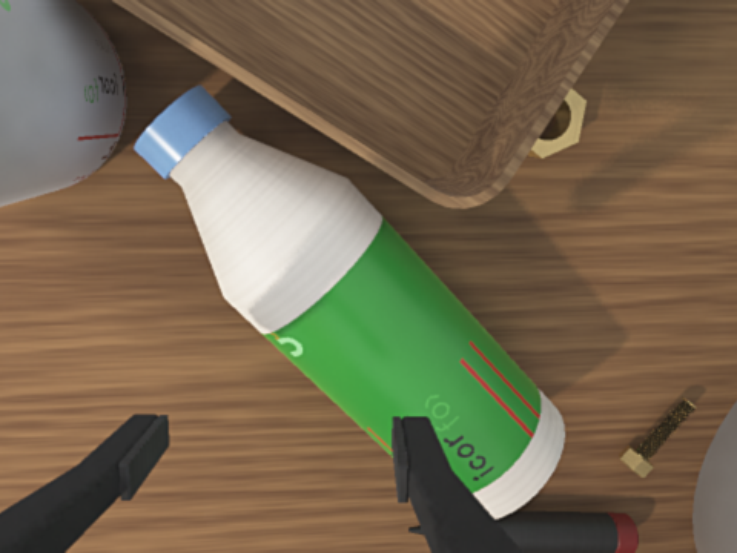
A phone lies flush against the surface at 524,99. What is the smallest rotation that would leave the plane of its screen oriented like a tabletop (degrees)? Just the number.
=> 90
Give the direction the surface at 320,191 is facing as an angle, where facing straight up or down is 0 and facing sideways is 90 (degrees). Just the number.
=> 55
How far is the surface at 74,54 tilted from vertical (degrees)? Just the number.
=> 0
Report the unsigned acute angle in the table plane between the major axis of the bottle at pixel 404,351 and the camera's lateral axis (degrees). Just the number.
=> 48
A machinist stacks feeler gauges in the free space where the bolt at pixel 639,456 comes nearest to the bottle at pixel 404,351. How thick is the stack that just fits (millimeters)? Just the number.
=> 62
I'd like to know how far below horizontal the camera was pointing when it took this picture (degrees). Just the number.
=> 73
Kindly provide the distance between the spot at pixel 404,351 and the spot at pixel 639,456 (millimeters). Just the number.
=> 148
